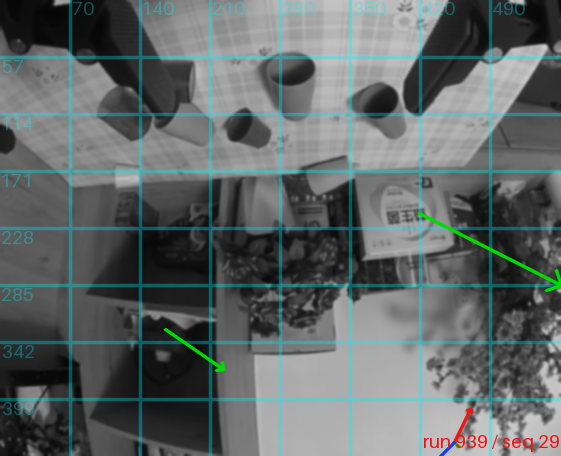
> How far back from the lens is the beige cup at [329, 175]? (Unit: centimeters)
Looks like 64.4 cm.
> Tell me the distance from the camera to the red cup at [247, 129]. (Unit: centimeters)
Somewhere near 50.8 cm.
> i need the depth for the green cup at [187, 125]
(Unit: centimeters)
It's about 44.1 cm away.
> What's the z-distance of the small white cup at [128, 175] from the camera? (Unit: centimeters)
The depth is 63.5 cm.
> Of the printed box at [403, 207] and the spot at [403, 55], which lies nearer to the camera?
The spot at [403, 55], by the look of it.
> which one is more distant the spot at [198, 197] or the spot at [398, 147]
The spot at [198, 197] is the more distant one.
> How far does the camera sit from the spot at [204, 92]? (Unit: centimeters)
Somewhere near 43.7 cm.
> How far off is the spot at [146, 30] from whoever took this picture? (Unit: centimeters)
Roughly 29.9 cm from the viewpoint.
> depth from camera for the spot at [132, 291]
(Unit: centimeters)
That's 89.7 cm.
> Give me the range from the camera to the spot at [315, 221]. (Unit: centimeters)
The spot at [315, 221] sits about 95.3 cm away.
